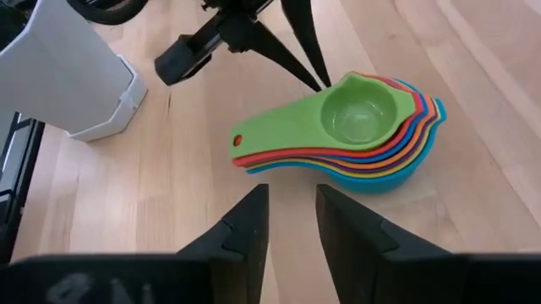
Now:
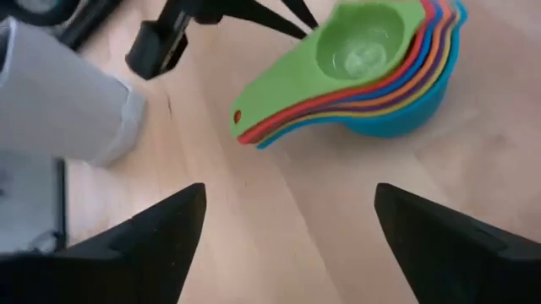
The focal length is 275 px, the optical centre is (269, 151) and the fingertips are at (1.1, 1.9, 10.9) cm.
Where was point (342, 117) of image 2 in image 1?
[329, 170]
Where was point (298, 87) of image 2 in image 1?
[299, 133]
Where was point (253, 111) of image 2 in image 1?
[253, 141]
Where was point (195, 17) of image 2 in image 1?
[231, 46]
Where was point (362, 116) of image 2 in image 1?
[345, 174]
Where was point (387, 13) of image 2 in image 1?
[386, 96]
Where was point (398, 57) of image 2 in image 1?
[385, 137]
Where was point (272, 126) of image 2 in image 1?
[267, 158]
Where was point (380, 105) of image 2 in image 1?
[362, 170]
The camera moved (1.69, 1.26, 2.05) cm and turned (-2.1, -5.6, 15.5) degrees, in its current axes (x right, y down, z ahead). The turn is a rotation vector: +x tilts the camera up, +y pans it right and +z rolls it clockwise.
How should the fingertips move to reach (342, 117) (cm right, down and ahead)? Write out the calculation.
Match in image 1: (329, 170)
Lens distortion: small
With the camera's turn undone = (329, 170) rotated by (2.1, 5.6, -15.5) degrees = (359, 140)
Shift in y = 140 - 117 = 23 px
Pixels from centre = 140 - 151 = -11 px
Depth = (focal length * move down - pixels from centre * move ahead) / shift = (275 * 1.26 - (-11) * 2.05) / 23 = (346.5 - (-22.55)) / 23 = 369.05 / 23 = 16.0 cm
Right of the camera = (x - centre x) * depth / focal length = (342 - 269) * 16.0 / 275 = 4.2 cm
Down from the camera = (y - centre y) * depth / focal length = (117 - 151) * 16.0 / 275 = -2.0 cm
From the fingertips = (right, down, depth) - fingertips = (4.2, -2.0, 16.0) - (1.1, 1.9, 10.9) = (3.1, -3.9, 5.1) cm
Would the fingertips close on that exact spot? no
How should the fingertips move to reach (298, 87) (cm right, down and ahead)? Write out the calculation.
Match in image 1: (299, 133)
Lens distortion: small
With the camera's turn undone = (299, 133) rotated by (2.1, 5.6, -15.5) degrees = (319, 111)
Shift in y = 111 - 87 = 24 px
Pixels from centre = 111 - 151 = -40 px
Depth = (focal length * move down - pixels from centre * move ahead) / shift = (275 * 1.26 - (-40) * 2.05) / 24 = (346.5 - (-82)) / 24 = 428.5 / 24 = 17.9 cm
Right of the camera = (x - centre x) * depth / focal length = (298 - 269) * 17.9 / 275 = 1.9 cm
Down from the camera = (y - centre y) * depth / focal length = (87 - 151) * 17.9 / 275 = -4.2 cm
From the fingertips = (right, down, depth) - fingertips = (1.9, -4.2, 17.9) - (1.1, 1.9, 10.9) = (0.8, -6.1, 7.0) cm
Would the fingertips close on that exact spot? no
